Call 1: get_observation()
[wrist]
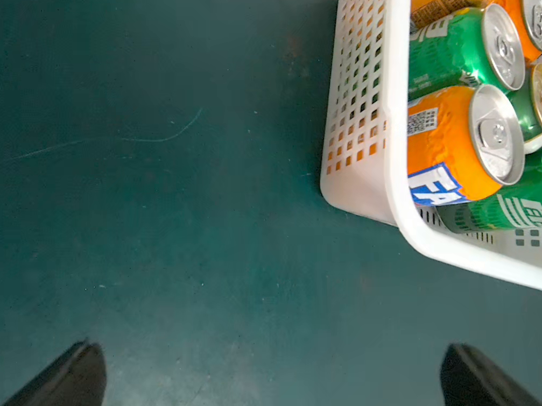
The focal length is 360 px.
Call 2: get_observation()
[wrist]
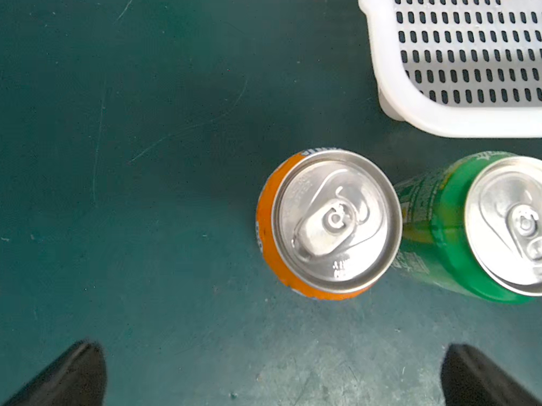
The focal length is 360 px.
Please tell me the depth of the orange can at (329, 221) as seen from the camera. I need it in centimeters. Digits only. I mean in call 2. 14.5
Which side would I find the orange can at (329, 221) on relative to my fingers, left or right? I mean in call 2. right
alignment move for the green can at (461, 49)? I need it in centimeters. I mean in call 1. 11.5 right, 4.5 up
